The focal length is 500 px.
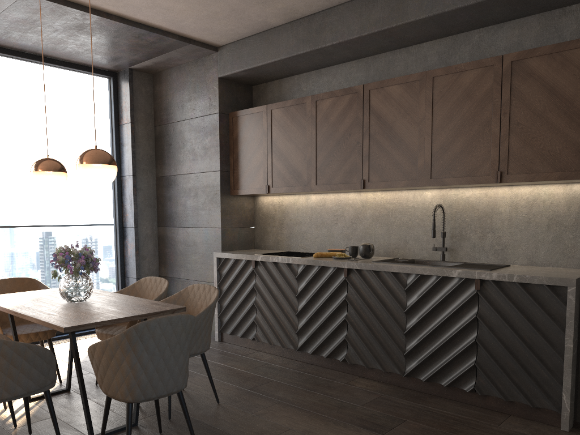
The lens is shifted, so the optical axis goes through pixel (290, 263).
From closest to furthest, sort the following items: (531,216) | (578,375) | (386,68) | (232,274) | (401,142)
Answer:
(578,375)
(531,216)
(401,142)
(386,68)
(232,274)

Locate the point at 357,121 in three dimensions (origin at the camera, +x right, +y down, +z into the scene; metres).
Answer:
(0.57, -1.20, 4.23)

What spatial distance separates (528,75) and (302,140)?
198 cm

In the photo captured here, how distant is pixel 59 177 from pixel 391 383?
2902 millimetres

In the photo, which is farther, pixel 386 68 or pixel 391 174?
pixel 386 68

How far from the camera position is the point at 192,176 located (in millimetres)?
5568

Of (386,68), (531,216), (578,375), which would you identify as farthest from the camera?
(386,68)

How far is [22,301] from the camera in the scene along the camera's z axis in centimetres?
338

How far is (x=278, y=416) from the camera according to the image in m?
3.36

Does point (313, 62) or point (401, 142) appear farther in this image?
point (313, 62)

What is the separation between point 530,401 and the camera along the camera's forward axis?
3.23m

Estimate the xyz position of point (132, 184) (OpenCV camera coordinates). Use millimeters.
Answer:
(-1822, -915, 5797)

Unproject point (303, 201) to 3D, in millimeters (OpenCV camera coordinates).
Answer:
(137, -639, 5154)

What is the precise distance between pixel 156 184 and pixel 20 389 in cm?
380

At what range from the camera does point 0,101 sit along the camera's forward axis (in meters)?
4.99

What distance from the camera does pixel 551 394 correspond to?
3.16 meters

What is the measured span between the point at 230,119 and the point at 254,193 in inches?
34.1

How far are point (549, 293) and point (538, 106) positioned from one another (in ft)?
4.02

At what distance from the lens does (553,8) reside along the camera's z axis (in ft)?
11.4

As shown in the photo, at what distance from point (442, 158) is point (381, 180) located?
1.78 ft

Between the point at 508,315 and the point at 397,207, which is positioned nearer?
the point at 508,315

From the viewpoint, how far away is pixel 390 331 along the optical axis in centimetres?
391

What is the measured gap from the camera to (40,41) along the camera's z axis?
15.7 feet
